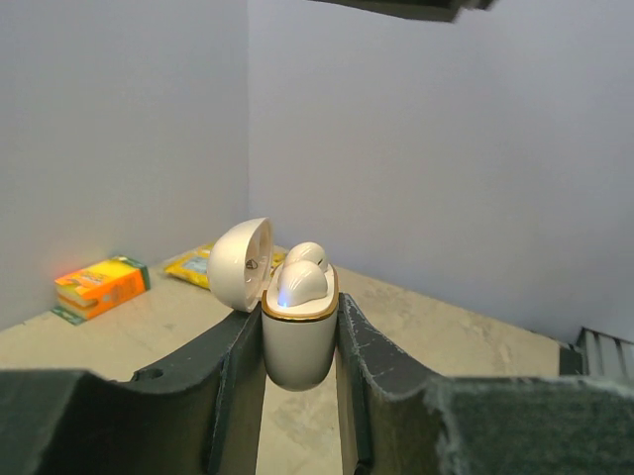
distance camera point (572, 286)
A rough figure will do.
636 millimeters

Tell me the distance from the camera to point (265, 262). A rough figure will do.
131 millimeters

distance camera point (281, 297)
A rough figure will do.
112 millimeters

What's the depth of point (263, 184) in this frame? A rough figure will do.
909 millimeters

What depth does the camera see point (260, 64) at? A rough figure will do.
812 millimeters

